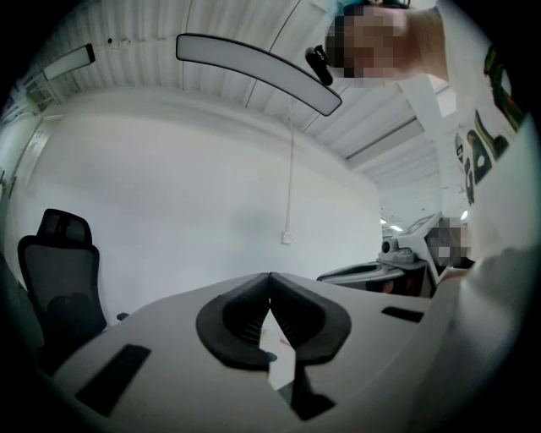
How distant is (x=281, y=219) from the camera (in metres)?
1.030

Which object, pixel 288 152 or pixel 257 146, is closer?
pixel 257 146

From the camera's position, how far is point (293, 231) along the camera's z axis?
1057 millimetres

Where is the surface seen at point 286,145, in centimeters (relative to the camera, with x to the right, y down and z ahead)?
(17.1, -72.1, 123.3)

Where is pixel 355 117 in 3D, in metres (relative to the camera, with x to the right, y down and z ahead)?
(0.947, -1.071, 1.047)

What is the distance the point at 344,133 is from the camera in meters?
1.289

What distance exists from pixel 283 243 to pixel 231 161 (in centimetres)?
77.1

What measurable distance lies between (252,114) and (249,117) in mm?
64

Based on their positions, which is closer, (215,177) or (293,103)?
(215,177)

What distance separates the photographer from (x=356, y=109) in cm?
94.9

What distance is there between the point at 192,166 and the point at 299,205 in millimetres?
941

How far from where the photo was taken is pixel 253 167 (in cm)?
102.0

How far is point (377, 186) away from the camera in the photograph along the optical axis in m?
2.168

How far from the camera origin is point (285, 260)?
0.970 m

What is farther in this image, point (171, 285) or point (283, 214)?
point (283, 214)

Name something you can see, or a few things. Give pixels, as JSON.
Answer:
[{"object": "long ceiling lamp", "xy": [254, 72]}]

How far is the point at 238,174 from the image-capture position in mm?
956

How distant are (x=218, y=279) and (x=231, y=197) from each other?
0.569 m
